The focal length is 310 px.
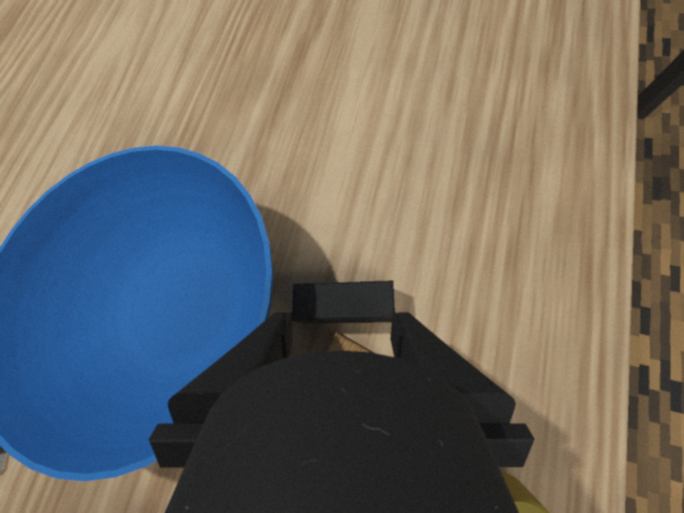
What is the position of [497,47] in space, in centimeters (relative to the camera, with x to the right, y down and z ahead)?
(12.2, -16.4, 24.2)

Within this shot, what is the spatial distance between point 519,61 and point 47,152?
0.42m

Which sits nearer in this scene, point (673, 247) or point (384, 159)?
point (384, 159)

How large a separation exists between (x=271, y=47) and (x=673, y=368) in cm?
132.1

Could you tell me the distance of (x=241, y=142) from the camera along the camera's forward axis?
0.26 m

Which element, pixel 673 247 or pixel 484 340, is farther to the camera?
pixel 673 247

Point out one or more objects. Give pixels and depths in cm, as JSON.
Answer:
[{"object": "block", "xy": [343, 302], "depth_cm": 17.8}, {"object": "bowl", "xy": [123, 305], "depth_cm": 22.3}]

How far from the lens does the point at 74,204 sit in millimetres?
202

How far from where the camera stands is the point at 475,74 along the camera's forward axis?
0.783ft

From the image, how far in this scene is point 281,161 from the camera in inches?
9.59

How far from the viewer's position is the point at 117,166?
197mm

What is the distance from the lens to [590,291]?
184 millimetres

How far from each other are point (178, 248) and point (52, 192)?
7.7 centimetres

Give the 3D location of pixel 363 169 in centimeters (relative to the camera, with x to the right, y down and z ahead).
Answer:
(1.6, -6.5, 23.1)

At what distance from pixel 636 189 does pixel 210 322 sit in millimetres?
1426

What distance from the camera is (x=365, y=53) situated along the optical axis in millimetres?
261

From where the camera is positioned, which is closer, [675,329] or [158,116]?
[158,116]

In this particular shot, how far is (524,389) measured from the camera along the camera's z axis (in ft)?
0.58
